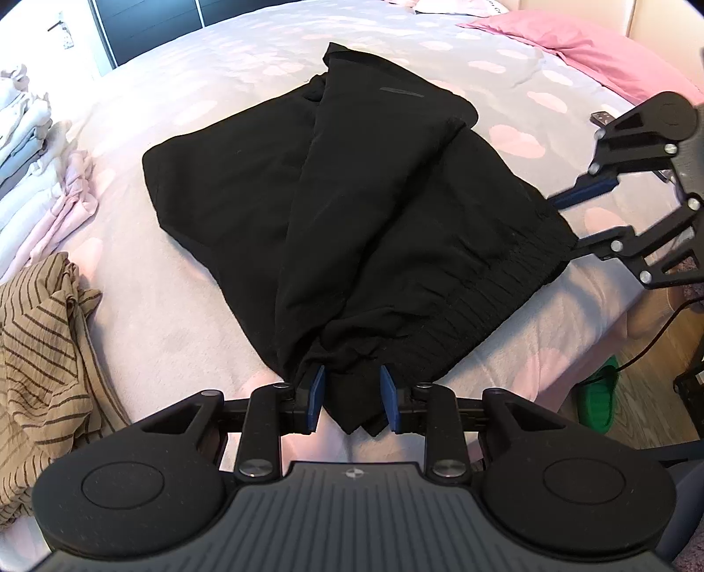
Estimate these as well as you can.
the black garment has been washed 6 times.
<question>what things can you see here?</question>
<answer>black garment, striped cloth, folded clothes, pink fabric, green shoe, robot grippers</answer>
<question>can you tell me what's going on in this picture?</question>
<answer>a black robot gripper is over a bed with a black garment spread out on it, with other clothes off to the left and part of another gripper on the right.</answer>
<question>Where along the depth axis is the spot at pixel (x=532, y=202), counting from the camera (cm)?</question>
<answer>19.9</answer>
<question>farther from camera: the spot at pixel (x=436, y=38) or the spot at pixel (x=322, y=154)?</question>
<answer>spot at pixel (x=436, y=38)</answer>
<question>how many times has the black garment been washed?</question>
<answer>6 times</answer>
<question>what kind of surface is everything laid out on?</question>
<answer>it's a bed with a pale, dotted sheet.</answer>
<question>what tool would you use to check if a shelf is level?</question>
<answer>a spirit level</answer>
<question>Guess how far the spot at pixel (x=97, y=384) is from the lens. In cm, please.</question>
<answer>15.4</answer>
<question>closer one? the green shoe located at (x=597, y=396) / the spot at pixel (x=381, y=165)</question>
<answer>spot at pixel (x=381, y=165)</answer>
